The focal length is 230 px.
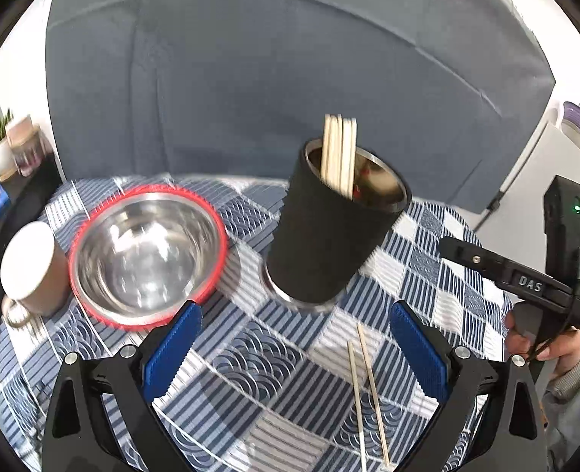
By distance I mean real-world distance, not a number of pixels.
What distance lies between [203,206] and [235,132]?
143 mm

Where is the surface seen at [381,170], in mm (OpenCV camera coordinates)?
(94, -67, 221)

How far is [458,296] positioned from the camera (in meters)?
0.347

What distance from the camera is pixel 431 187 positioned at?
49.7 centimetres

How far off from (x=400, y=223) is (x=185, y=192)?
39.5 centimetres

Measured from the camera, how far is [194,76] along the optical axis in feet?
0.795

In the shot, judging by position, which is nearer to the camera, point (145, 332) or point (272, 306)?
point (145, 332)

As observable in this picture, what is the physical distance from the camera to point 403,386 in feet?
0.721

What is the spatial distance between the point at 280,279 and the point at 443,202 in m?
0.548

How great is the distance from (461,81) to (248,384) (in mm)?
571

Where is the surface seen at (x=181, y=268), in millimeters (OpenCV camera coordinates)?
(-121, 37, 241)

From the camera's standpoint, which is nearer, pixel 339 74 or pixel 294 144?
pixel 339 74

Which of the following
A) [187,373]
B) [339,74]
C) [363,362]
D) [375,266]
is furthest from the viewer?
[375,266]

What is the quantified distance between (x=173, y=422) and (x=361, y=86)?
478 mm

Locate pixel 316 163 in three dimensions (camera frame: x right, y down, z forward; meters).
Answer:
(0.025, -0.069, 0.214)

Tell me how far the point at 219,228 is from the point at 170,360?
0.177 metres

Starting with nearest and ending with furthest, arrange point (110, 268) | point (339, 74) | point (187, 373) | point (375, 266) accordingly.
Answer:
point (187, 373)
point (110, 268)
point (339, 74)
point (375, 266)

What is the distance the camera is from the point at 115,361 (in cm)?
5.5

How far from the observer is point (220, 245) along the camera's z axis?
224mm

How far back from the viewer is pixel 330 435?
0.561 feet

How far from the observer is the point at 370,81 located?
0.285 meters

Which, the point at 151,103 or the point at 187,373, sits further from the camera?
the point at 151,103

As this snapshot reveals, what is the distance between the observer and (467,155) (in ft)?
1.390
